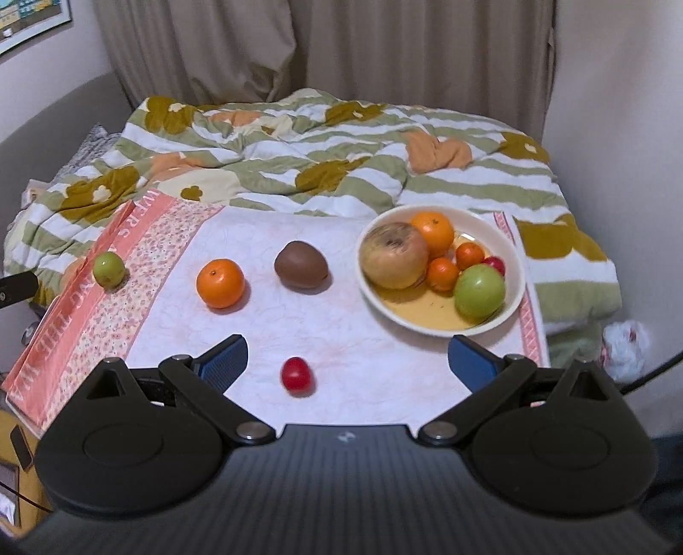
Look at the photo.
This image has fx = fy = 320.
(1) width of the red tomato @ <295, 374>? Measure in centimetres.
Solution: 3.0 centimetres
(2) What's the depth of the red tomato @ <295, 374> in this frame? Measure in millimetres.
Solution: 278 millimetres
